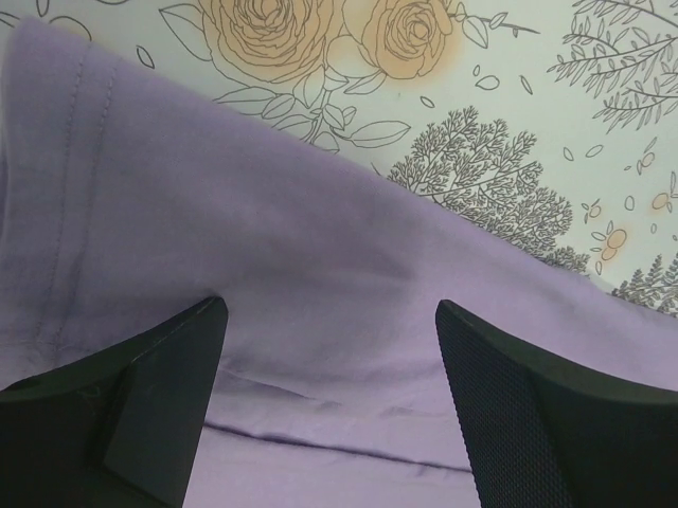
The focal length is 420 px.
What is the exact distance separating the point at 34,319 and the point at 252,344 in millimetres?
72

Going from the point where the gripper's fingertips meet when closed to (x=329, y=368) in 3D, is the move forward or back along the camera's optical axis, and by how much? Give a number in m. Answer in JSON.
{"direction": "forward", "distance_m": 0.025}

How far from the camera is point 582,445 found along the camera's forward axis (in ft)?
0.202

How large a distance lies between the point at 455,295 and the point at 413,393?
0.178ft

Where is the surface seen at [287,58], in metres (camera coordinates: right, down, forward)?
(-0.012, -0.057, 0.117)

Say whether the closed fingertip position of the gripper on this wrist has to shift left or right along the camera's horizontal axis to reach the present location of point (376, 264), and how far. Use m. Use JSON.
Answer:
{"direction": "right", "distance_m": 0.019}

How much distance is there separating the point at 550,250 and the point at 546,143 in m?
0.051

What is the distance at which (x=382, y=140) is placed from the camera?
0.137m

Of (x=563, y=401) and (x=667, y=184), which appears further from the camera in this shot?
(x=667, y=184)

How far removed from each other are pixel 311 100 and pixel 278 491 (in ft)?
0.624

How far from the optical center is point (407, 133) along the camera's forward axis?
138 mm

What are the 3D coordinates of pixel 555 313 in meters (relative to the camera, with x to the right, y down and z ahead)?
(0.105, 0.026, 0.193)

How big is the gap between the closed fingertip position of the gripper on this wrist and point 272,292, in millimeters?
21

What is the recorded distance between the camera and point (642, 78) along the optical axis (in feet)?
0.494

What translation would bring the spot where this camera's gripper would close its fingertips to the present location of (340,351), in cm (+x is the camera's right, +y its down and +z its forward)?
(0.5, 2.1, 2.1)

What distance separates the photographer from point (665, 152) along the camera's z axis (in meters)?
0.171

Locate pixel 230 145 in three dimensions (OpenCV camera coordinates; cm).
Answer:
(-3.0, -3.3, 12.2)

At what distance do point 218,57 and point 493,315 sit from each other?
0.488 ft

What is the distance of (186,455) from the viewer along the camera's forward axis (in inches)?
4.49

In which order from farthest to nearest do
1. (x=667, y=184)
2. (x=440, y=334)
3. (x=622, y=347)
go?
(x=622, y=347), (x=667, y=184), (x=440, y=334)

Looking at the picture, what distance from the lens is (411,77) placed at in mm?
129

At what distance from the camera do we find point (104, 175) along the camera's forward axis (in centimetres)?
11.8

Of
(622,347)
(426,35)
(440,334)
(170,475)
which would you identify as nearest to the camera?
(170,475)

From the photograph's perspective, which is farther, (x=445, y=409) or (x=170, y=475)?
(x=445, y=409)

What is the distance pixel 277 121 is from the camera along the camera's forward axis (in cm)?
12.5

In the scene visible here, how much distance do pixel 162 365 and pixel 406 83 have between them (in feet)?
0.351

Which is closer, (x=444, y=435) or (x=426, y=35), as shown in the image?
(x=426, y=35)
